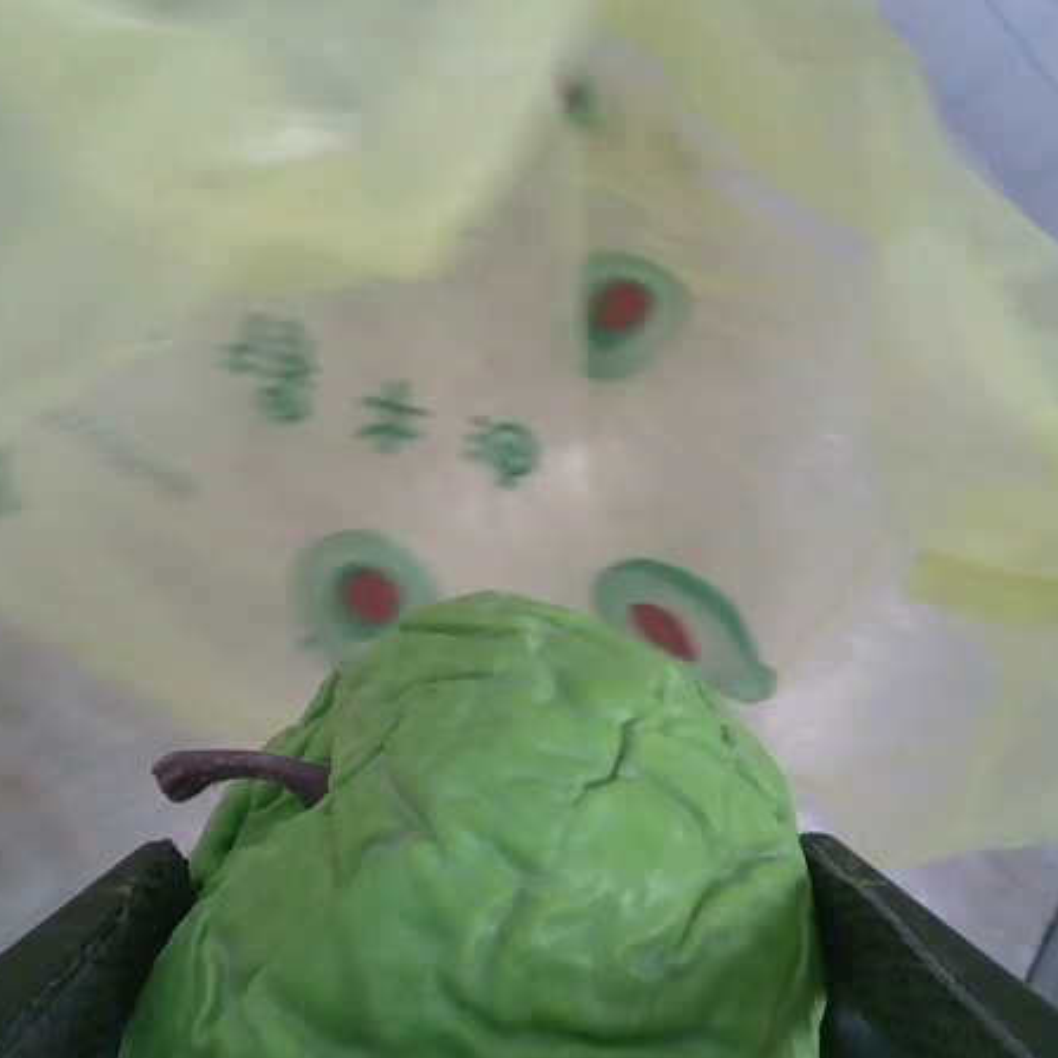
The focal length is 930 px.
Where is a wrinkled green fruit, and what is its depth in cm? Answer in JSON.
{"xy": [499, 924], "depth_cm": 6.9}
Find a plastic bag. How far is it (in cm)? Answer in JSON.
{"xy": [428, 405], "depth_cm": 26.6}
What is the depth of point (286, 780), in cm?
8.9
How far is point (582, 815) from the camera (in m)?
0.076
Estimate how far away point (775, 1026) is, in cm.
7.6
